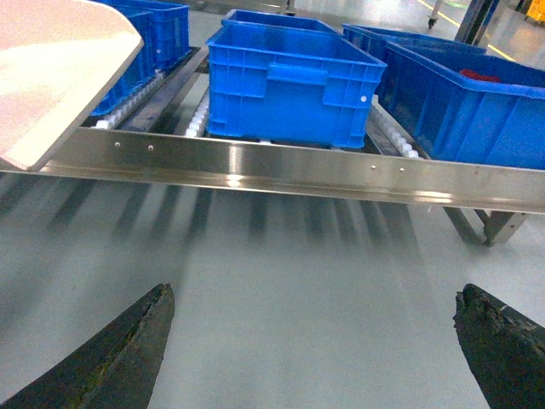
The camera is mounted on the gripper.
I'm trying to tell which is farther from the camera, the surface at x=484, y=229 or the surface at x=198, y=388. surface at x=484, y=229
Please determine how far apart the surface at x=198, y=388 and the surface at x=130, y=356 are. Measure in mm. Digits only. 658
please estimate depth for the surface at x=418, y=114
Measure in mm. Digits only. 786
distance from camera to the surface at x=414, y=150? Measure in mm. Digits only. 728
Would you say the surface at x=456, y=108 is behind the surface at x=130, y=356, depth-wise, from the camera's view? (yes/no) Yes
